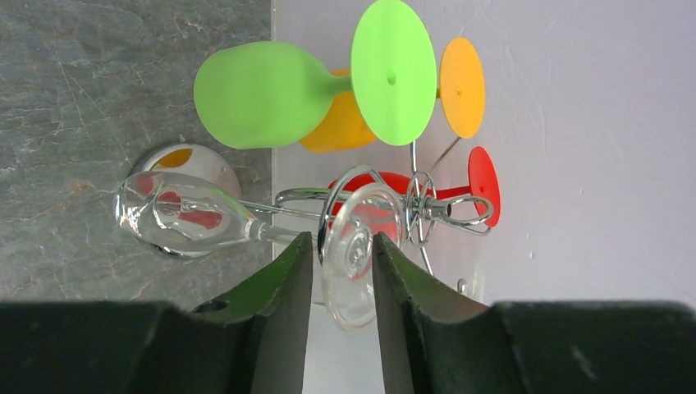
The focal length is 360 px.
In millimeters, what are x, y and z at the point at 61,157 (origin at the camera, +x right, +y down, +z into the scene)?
(-279, -40, 344)

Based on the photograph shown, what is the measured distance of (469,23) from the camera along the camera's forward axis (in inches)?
16.78

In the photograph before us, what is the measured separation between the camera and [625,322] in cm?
3.3

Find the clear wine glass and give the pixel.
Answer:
(180, 215)

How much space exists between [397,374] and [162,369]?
0.06 meters

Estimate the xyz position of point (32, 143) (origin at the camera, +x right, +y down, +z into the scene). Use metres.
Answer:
(-0.292, -0.051, 0.327)

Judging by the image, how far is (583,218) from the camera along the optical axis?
0.36 meters

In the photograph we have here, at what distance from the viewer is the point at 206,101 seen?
264 millimetres

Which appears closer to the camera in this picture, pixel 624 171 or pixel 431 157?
pixel 624 171

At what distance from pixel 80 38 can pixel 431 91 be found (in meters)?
0.36

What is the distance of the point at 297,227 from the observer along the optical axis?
0.56 meters

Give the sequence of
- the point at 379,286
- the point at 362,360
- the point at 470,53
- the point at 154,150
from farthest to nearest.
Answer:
1. the point at 362,360
2. the point at 154,150
3. the point at 470,53
4. the point at 379,286

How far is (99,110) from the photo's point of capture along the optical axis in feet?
1.22

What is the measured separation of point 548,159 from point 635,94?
9.3 cm

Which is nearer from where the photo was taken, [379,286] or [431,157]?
[379,286]

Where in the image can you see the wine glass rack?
[447, 209]

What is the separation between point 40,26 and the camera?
332 mm

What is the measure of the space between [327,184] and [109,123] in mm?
291

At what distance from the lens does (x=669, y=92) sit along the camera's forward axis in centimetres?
32.0
